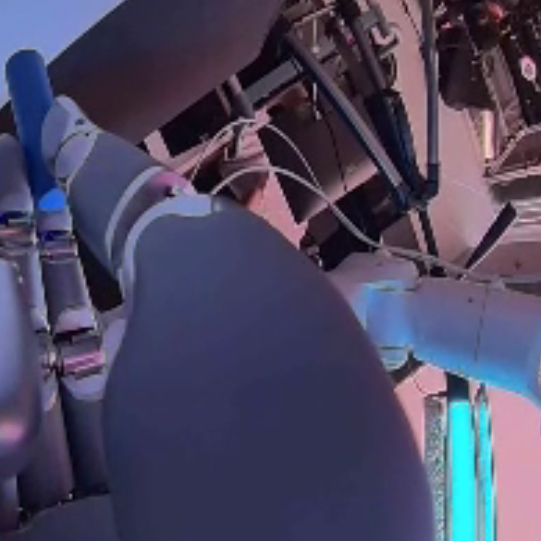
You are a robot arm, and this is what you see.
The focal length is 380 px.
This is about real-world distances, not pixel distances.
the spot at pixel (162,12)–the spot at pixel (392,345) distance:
40.2 centimeters
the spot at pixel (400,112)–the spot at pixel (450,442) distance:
46.7 centimeters
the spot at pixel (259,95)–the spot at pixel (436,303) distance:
107.1 centimeters
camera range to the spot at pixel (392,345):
48.3 centimeters
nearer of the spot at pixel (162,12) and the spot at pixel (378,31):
the spot at pixel (162,12)
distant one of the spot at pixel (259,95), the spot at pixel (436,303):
the spot at pixel (259,95)
